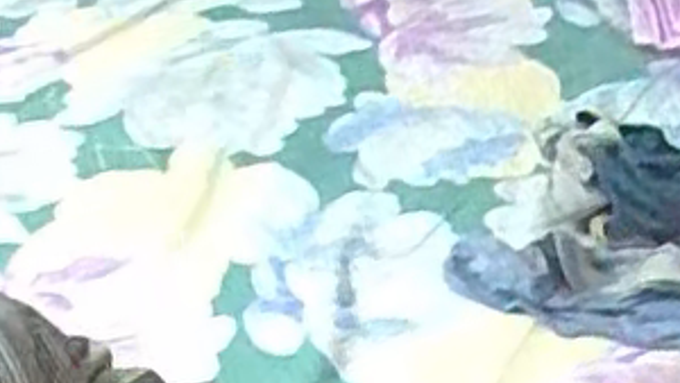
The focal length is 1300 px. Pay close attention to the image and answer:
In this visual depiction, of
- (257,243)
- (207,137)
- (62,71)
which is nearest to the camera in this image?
(257,243)

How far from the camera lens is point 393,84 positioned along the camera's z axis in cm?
134.8

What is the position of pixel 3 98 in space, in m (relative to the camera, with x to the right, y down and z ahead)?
(-0.339, -0.094, 1.337)

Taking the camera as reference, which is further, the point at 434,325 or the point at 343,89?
the point at 343,89

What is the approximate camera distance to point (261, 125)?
1265 mm

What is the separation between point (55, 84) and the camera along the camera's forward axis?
1344mm

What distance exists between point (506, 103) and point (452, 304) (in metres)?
0.335

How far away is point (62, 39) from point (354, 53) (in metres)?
0.313

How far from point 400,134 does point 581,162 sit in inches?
8.51

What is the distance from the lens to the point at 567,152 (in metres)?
1.124

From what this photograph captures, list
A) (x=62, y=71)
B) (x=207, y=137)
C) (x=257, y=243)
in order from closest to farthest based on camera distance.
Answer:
(x=257, y=243) → (x=207, y=137) → (x=62, y=71)

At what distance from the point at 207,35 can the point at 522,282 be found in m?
0.548

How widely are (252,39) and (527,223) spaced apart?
17.09 inches

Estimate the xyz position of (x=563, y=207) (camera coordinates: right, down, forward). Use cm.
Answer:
(19.1, 1.4, 110.3)

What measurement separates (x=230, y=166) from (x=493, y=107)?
0.898 feet

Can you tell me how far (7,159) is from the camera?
1262 mm

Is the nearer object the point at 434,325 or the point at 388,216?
the point at 434,325

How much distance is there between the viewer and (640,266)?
3.429 feet

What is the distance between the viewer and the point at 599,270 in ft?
3.499

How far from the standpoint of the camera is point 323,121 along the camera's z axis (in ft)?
4.183

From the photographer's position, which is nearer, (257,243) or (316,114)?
(257,243)

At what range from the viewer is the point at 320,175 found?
119.7cm

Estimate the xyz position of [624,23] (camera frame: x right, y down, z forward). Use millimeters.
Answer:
(309, -182, 1394)
